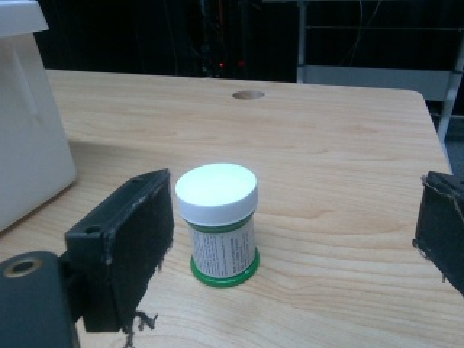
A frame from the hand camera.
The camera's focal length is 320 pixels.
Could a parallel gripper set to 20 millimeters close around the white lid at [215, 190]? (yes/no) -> No
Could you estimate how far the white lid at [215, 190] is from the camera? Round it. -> About 0.15 meters
